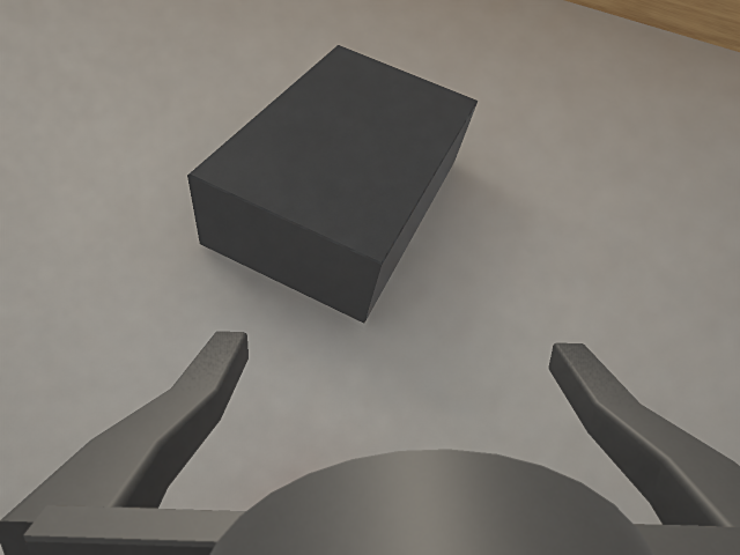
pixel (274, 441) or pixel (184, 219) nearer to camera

Should be pixel (274, 441).

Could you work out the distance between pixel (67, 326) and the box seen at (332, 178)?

6 inches

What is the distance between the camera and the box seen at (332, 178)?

10 inches, roughly.

